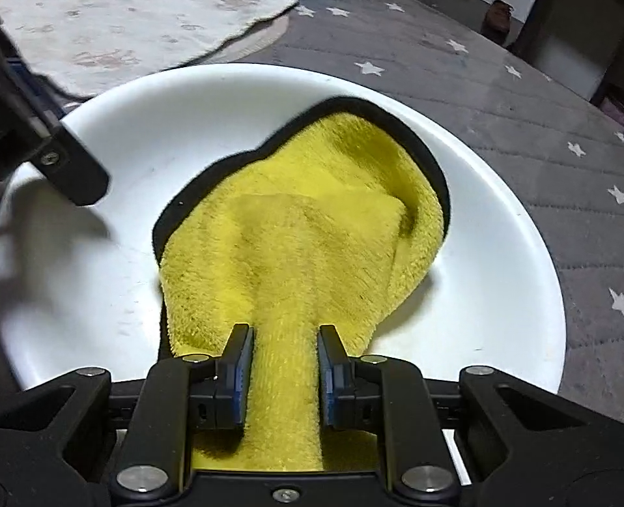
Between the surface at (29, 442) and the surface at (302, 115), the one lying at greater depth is the surface at (302, 115).
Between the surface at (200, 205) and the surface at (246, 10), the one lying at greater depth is the surface at (246, 10).
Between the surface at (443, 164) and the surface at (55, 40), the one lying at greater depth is the surface at (55, 40).
